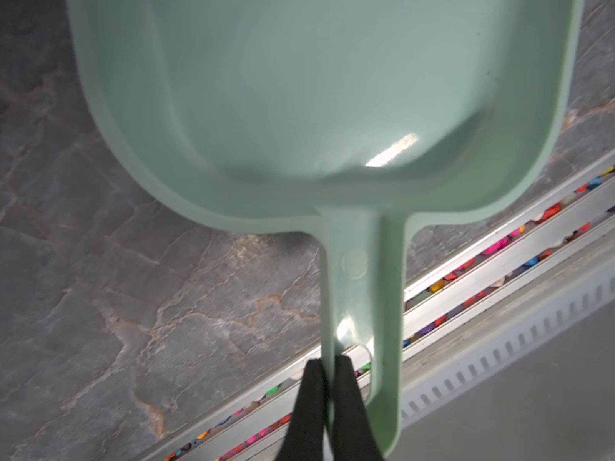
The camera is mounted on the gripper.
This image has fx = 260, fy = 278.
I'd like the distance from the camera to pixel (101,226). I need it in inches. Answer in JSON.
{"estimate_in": 4.5}

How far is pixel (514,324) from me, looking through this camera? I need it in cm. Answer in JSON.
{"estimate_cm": 18.6}

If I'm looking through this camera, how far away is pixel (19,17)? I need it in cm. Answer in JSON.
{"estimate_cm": 8.3}

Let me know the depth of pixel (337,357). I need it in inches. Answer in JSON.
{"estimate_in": 3.6}

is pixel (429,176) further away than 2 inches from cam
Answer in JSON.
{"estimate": true}

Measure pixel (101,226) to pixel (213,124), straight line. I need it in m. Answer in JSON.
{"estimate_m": 0.064}

